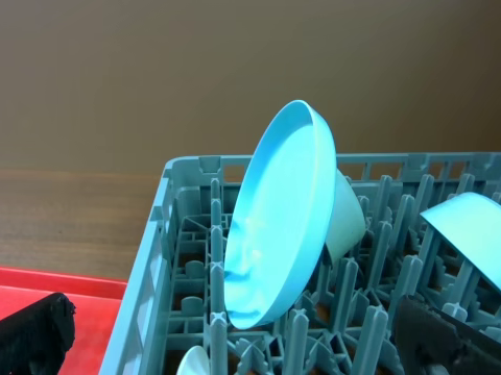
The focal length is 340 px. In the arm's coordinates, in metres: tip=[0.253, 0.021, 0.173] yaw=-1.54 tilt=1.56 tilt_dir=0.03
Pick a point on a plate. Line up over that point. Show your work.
Plate: at (278, 220)
Spot straight below the gripper: below the image
Gap right in the image ≈ 0.042 m
Gap up in the image ≈ 0.205 m
Image right, in the arm's axes = (cos(yaw), sin(yaw)) = (cos(-1.54), sin(-1.54)) = (0.031, -1.000)
Image up, in the arm's axes = (-sin(yaw), cos(yaw)) = (1.000, 0.031)
Move = gap right × image right + gap up × image up = 0.042 × (0.031, -1.000) + 0.205 × (1.000, 0.031) = (0.206, -0.036) m
Goal = tip + move = (0.253, 0.021) + (0.206, -0.036) = (0.459, -0.015) m
Length of the move = √(0.206² + (-0.036)²) = 0.209 m
Lined up before the move (within 0.02 m)? 0.209 ≥ 0.02, so no
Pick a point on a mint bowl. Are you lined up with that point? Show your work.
Mint bowl: at (350, 213)
Spot straight below the gripper: below the image
Gap right in the image ≈ 0.108 m
Gap up in the image ≈ 0.203 m
Image right, in the arm's axes = (cos(yaw), sin(yaw)) = (cos(-1.54), sin(-1.54)) = (0.031, -1.000)
Image up, in the arm's axes = (-sin(yaw), cos(yaw)) = (1.000, 0.031)
Move = gap right × image right + gap up × image up = 0.108 × (0.031, -1.000) + 0.203 × (1.000, 0.031) = (0.206, -0.102) m
Goal = tip + move = (0.253, 0.021) + (0.206, -0.102) = (0.459, -0.081) m
Length of the move = √(0.206² + (-0.102)²) = 0.230 m
Lined up (within 0.02 m)? 0.230 ≥ 0.02, so no
